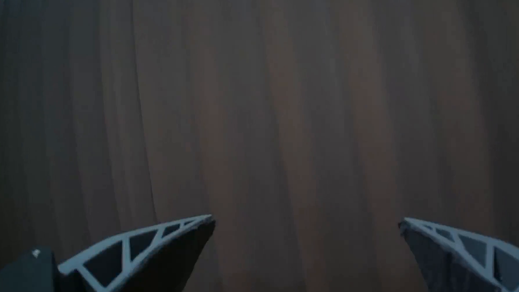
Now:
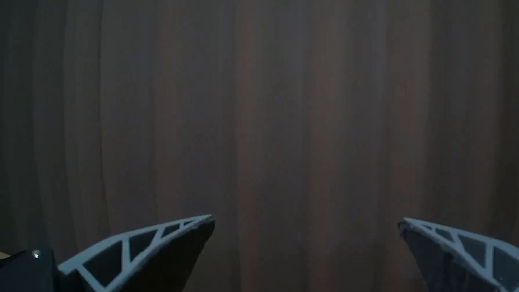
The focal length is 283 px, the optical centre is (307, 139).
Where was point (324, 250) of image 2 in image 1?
[397, 268]
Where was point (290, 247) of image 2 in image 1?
[360, 270]
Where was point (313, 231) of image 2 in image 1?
[382, 249]
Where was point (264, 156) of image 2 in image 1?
[317, 179]
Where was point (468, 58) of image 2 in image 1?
[506, 39]
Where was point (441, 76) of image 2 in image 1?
[484, 62]
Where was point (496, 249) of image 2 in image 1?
on the gripper
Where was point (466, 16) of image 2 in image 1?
out of view
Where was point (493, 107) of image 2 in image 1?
out of view
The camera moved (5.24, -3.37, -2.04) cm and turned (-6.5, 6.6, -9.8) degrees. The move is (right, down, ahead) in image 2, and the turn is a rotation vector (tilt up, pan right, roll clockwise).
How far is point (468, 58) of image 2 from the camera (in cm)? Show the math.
In image 1: (506, 39)
Lens distortion: too large to triangulate
Depth ≈ 73.5 cm
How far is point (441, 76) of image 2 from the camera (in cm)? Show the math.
In image 1: (484, 62)
Lens distortion: too large to triangulate
Depth ≈ 74.6 cm
